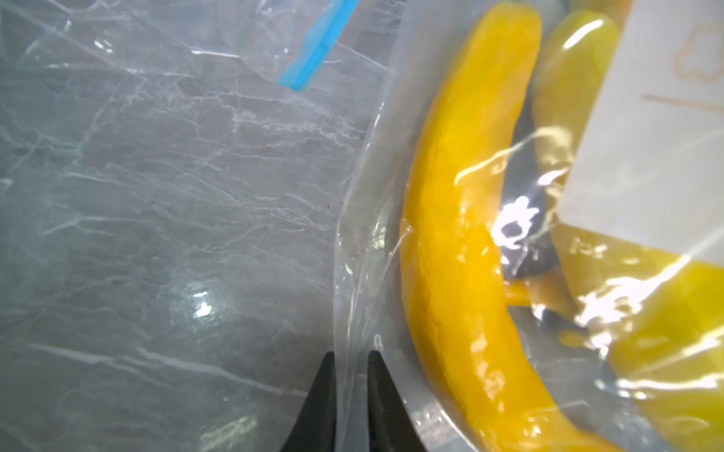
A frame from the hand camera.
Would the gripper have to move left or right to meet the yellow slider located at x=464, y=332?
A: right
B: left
A
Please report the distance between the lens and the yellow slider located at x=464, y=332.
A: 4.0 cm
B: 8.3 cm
B
